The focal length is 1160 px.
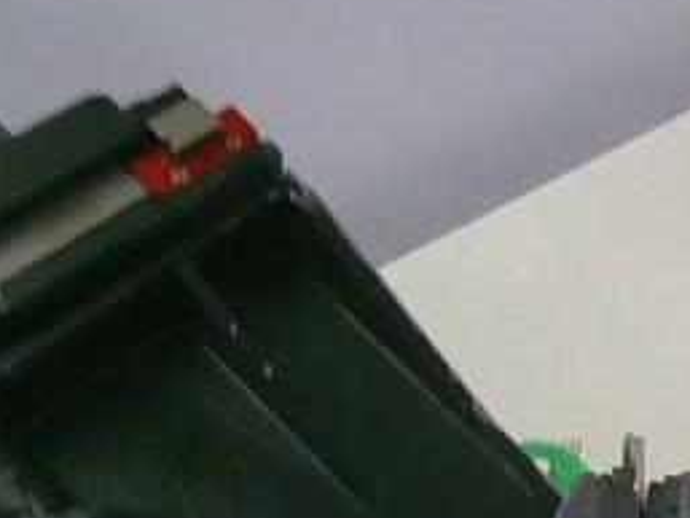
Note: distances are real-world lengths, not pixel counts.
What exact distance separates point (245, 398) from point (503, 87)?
657 millimetres

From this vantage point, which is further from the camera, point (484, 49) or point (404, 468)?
point (484, 49)

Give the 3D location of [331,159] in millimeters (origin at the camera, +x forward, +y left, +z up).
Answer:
(828, 5, 67)

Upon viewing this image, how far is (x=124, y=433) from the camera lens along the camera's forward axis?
19.3cm

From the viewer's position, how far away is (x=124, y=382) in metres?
0.197

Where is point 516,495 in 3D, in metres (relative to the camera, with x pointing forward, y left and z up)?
(0.193, -0.029, -0.040)

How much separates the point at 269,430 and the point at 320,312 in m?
0.022

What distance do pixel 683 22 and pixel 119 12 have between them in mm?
375

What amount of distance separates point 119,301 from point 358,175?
65.0 cm

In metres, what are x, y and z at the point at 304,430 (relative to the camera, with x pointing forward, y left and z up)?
(0.195, 0.006, -0.028)

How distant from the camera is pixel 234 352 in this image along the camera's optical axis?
198mm

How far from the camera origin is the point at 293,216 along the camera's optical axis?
202 millimetres

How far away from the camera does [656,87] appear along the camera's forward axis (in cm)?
84.2

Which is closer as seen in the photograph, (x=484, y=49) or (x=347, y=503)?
(x=347, y=503)

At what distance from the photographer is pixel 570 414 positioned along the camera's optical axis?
584 mm

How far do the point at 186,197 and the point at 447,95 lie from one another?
64.5 centimetres

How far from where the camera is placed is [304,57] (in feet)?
2.610

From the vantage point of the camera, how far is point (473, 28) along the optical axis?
2.638 feet

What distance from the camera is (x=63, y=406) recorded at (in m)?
0.194

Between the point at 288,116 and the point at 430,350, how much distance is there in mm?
623
